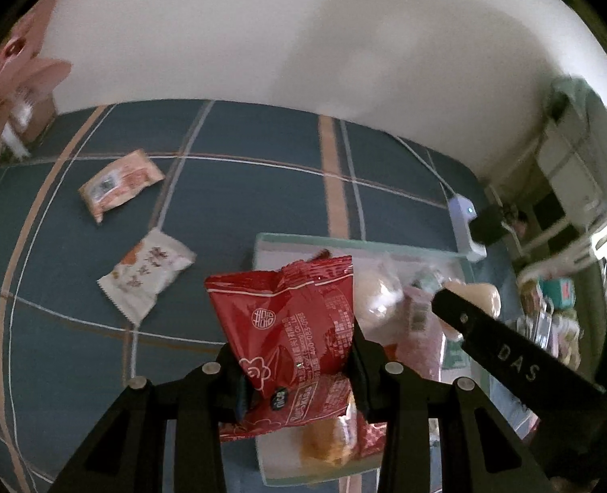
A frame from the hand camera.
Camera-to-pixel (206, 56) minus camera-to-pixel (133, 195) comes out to 5.4 cm.
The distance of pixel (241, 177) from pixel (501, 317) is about 46.9 cm.
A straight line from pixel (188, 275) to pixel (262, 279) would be 16.0 cm long.
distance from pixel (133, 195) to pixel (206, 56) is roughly 25.7 cm
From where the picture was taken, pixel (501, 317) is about 31.4 cm away.
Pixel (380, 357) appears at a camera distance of 8.3 cm.
